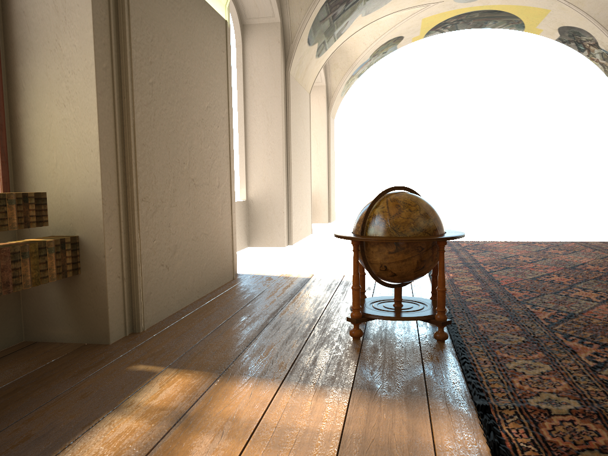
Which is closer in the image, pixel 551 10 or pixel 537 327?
pixel 537 327

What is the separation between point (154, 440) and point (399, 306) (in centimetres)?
292

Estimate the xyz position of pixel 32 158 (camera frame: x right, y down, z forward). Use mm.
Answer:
(-2523, -742, 4901)

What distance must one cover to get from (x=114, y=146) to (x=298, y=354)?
263cm

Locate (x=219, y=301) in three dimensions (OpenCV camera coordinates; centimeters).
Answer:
(-107, 81, 673)

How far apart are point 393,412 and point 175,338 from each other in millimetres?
2516

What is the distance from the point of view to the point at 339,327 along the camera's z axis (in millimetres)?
5442

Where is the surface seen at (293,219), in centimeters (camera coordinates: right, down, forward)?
(-26, -47, 1327)

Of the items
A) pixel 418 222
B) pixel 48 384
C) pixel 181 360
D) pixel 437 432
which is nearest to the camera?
pixel 437 432

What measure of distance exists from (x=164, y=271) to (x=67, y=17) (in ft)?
8.81

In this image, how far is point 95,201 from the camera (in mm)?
4834

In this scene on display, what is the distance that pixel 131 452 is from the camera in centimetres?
291

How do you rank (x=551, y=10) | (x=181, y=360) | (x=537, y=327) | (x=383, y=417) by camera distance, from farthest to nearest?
(x=551, y=10) → (x=537, y=327) → (x=181, y=360) → (x=383, y=417)

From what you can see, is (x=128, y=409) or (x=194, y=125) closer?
(x=128, y=409)

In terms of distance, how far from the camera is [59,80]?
15.7 feet

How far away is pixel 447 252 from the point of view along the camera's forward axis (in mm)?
11105

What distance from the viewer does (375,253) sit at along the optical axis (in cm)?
492

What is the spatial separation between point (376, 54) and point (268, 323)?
666 inches

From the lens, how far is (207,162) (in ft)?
23.7

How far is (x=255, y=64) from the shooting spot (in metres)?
12.3

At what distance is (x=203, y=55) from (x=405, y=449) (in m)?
5.86

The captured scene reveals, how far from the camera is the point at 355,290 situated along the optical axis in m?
4.94
